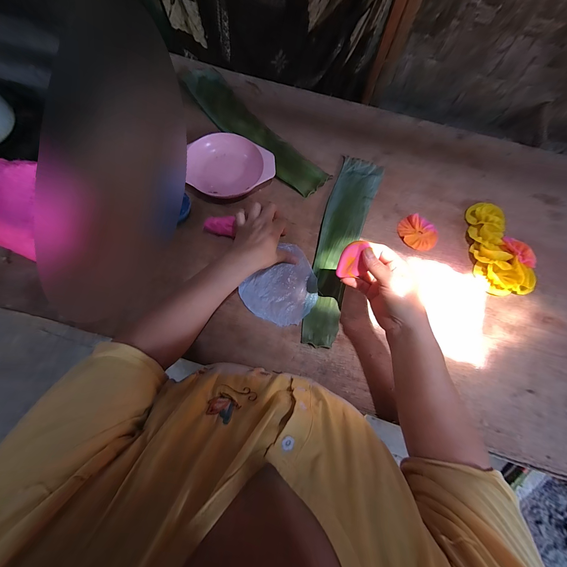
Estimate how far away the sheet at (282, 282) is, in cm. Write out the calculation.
Opposite edges: (303, 253), (249, 310)
True size ≈ 13.7 cm
Size in the image = √((303 - 249)² + (310 - 253)²) = 79 px
Focal length ≈ 250 px
Depth = focal length × true size / size in the image = 250 × 13.7 / 79 = 43.4 cm
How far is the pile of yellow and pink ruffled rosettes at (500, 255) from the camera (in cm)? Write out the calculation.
Opposite edges: (491, 203), (504, 296)
True size ≈ 17.4 cm
Size in the image = √((504 - 491)² + (296 - 203)²) = 94 px
Depth = focal length × true size / size in the image = 250 × 17.4 / 94 = 46.3 cm
